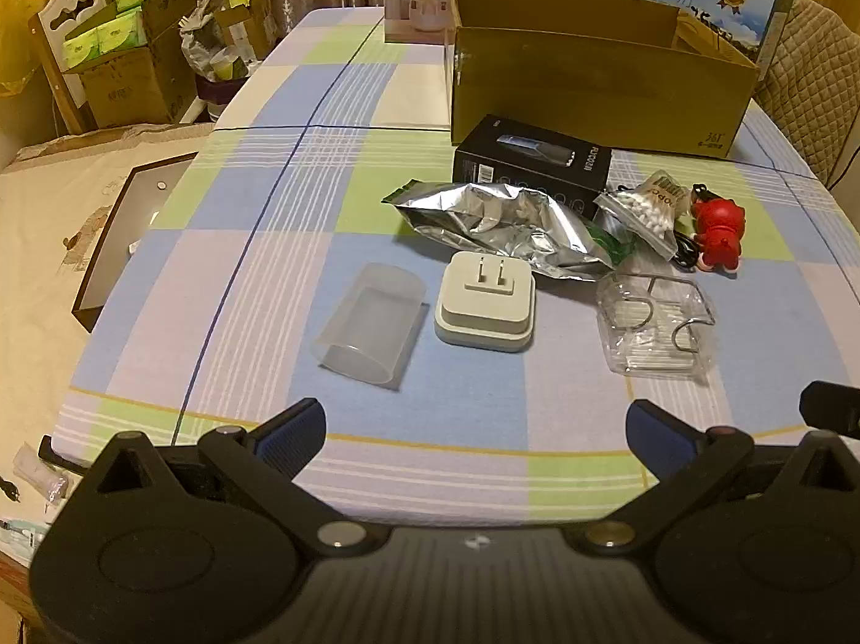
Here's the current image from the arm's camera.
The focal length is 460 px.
Question: Which way must the frosted plastic cover at (x=372, y=324) move to reach the open cardboard box at (x=587, y=88), left or right?
Answer: right

Question: The frosted plastic cover at (x=372, y=324) is the target. Which way does the black carton at (x=529, y=158) have to move in the image to reach it, right or left?
Answer: left

Question: Is the white plug adapter wider than a width of 100 mm? Yes or no?
Answer: no

Question: Down or up in the picture: which way must the frosted plastic cover at (x=372, y=324) go to end up at the silver foil bag at (x=495, y=223)?
Answer: up

Question: To reach the black carton at (x=529, y=158) in this image, which way should the white plug adapter go vertically?
Answer: up

Question: Moving the white plug adapter toward the open cardboard box at (x=587, y=88): up or down, as seen in the picture?
Answer: up

Question: To get to the open cardboard box at (x=587, y=88), which way along the depth axis does the frosted plastic cover at (x=372, y=324) move, closer to the camera or farther from it?
Answer: farther

